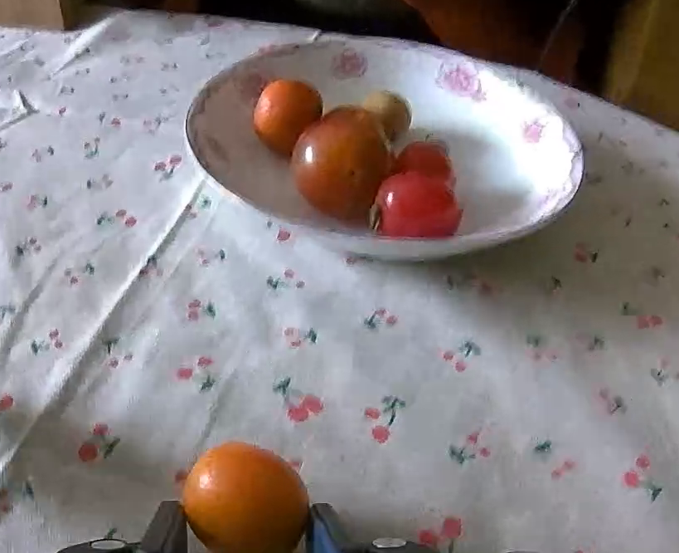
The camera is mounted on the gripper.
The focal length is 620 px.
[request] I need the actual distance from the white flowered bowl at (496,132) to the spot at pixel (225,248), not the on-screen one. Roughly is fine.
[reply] 0.16 m.
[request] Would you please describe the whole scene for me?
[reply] A shallow bowl holding several round, fruit-like items in red, orange, brownish and pale tones sits on a cloth-covered table. In the foreground, an orange round item is between the dark jaws of a gripper. The background beyond the table is mostly dark.
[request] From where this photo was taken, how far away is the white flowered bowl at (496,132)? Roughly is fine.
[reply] 0.31 m.
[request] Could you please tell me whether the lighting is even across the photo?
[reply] No, the lighting is uneven, with some bright areas and a darker background at the top.
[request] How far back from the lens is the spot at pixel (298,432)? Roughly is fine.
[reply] 0.19 m.
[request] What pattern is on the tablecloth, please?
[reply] It has small red cherries with green leaves scattered over a pale background.
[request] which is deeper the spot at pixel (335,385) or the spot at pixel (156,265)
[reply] The spot at pixel (156,265).
